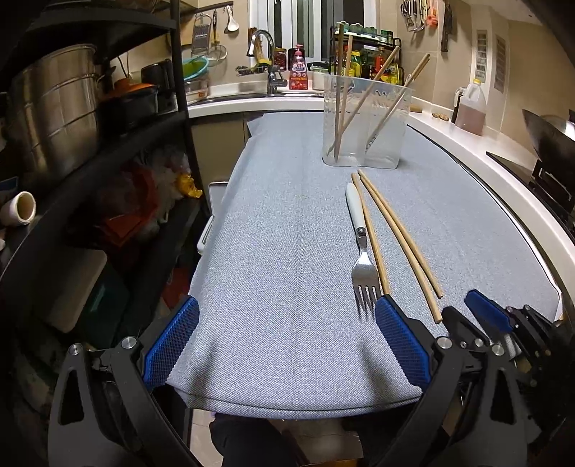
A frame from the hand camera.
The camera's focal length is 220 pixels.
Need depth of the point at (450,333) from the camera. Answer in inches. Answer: 5.0
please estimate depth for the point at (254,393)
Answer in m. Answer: 0.110
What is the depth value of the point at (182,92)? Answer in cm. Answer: 60.8
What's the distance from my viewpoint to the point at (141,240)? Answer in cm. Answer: 60.1
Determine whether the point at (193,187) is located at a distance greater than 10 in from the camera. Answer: yes
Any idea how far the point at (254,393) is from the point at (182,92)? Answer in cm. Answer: 86.2
